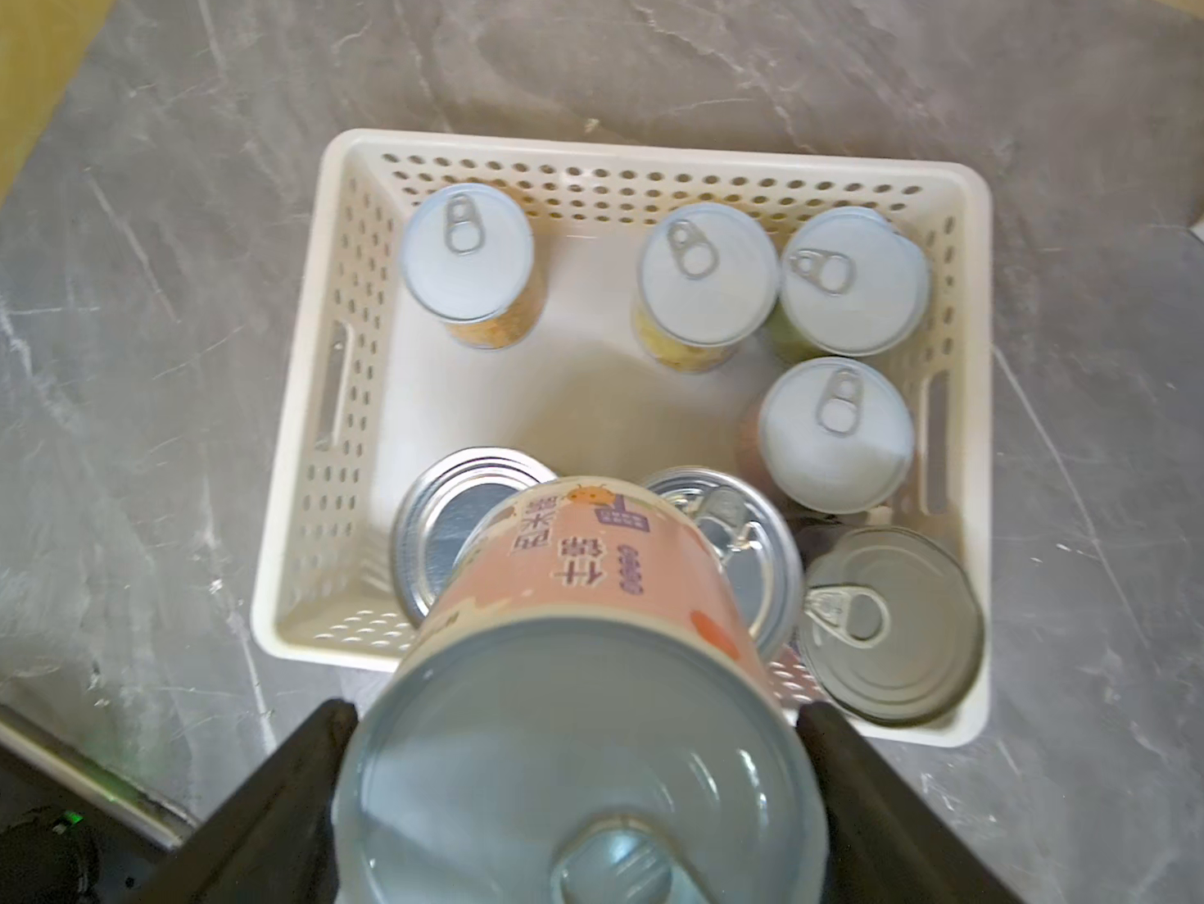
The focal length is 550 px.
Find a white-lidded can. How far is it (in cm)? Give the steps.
Pixel: (711, 263)
Edge pixels: (638, 281), (775, 295)
Apparent span = √((775 - 638)² + (295 - 281)²) = 138 px
Real span ≈ 7.3 cm
Depth = focal length × real span / apparent span = 550 × 7.3 / 138 = 29.1 cm
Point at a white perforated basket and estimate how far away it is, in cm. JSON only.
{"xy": [395, 397], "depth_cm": 36.5}
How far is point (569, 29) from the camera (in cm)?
39.1
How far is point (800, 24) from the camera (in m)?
0.382
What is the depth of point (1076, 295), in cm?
34.3
